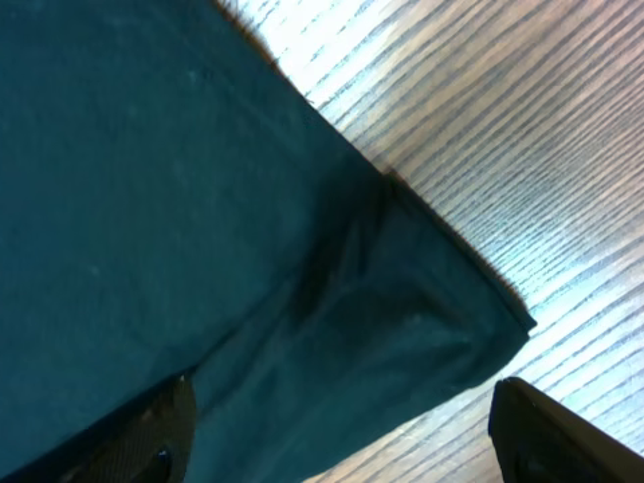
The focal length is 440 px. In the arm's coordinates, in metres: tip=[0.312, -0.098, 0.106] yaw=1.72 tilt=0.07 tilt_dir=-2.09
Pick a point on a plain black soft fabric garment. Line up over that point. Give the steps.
Plain black soft fabric garment: pixel (163, 228)
Going straight down, the gripper lands at: (357, 224)
Offset right in the picture ≈ -0.094 m
Offset up in the picture ≈ -0.005 m
Picture right, in the arm's axes = (cos(yaw), sin(yaw)) = (cos(1.72), sin(1.72)) = (-0.149, 0.989)
Picture up, in the arm's axes = (-sin(yaw), cos(yaw)) = (-0.989, -0.149)
Move = offset right × picture right + offset up × picture up = -0.094 × (-0.149, 0.989) + (-0.005) × (-0.989, -0.149) = (0.019, -0.092) m
Goal = tip + move = (0.312, -0.098) + (0.019, -0.092) = (0.331, -0.190) m
Distance to move = √(0.019² + (-0.092)²) = 0.094 m
Lined up already (within 0.02 m)? 0.094 ≥ 0.02, so no
